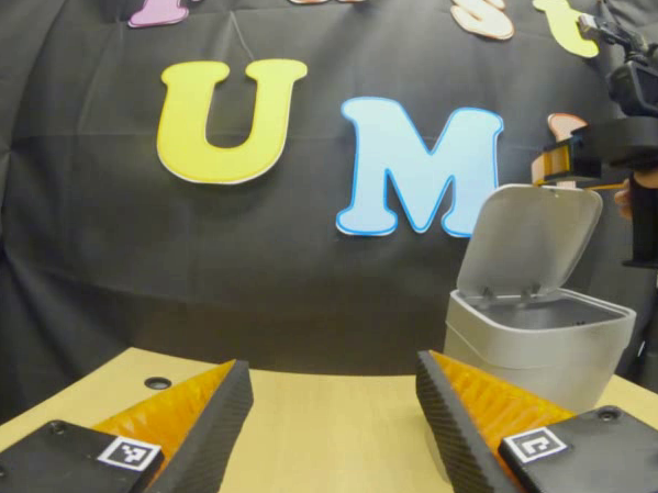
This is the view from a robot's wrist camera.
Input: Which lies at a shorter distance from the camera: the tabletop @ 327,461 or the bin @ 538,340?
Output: the bin
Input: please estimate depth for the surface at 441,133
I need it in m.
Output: 0.777 metres
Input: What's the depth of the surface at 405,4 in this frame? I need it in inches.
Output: 29.7 inches
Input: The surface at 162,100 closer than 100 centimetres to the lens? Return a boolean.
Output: true
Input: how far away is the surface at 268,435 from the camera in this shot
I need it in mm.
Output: 522 millimetres
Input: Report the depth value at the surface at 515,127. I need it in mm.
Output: 790 millimetres
